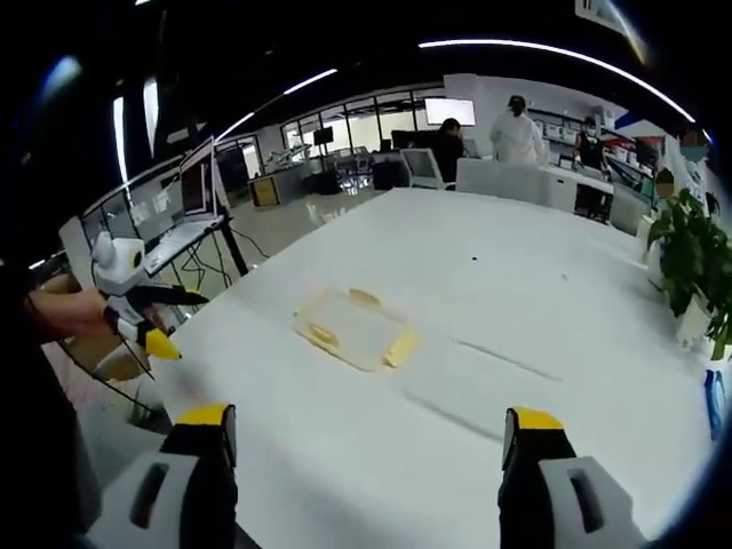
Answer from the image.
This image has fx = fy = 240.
Operator: Pick the farther one: the surface at (284, 437) or the surface at (402, 275).
Robot: The surface at (402, 275)
Operator: Pick the farther one: the surface at (339, 456) or the surface at (245, 237).
Robot: The surface at (245, 237)
Operator: Pick the farther one: the surface at (365, 276) or the surface at (414, 185).
Robot: The surface at (414, 185)
Operator: Say the depth of the surface at (313, 452).
Robot: 21.4 cm
Operator: Estimate how far the surface at (365, 276) lies from the surface at (402, 275) in the physical scene.
Robot: 7.4 cm
